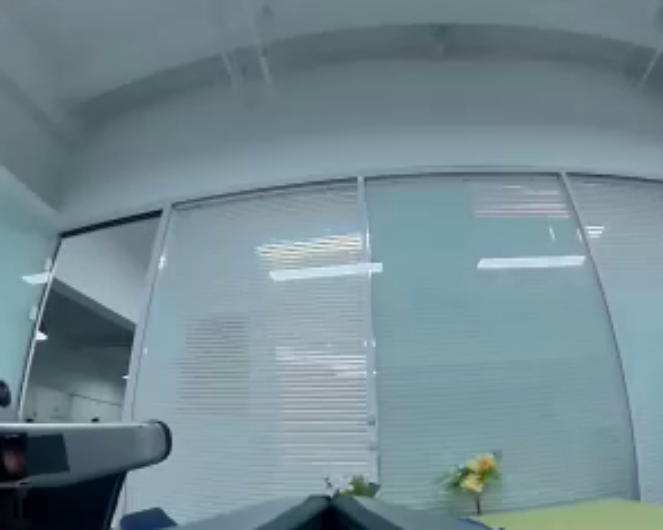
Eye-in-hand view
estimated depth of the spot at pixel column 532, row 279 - 1.40 m
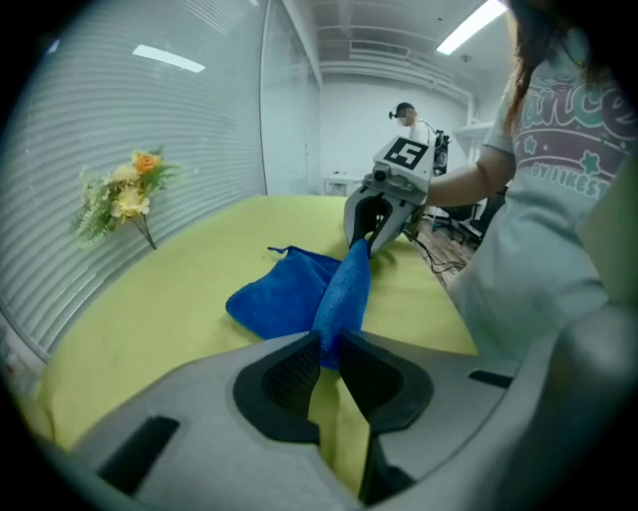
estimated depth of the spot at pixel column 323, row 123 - 2.15 m
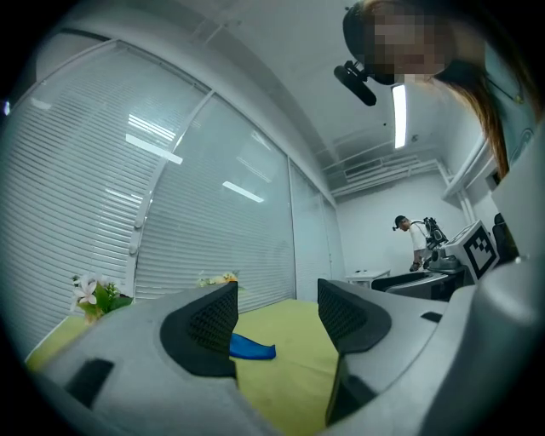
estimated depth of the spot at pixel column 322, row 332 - 0.37 m
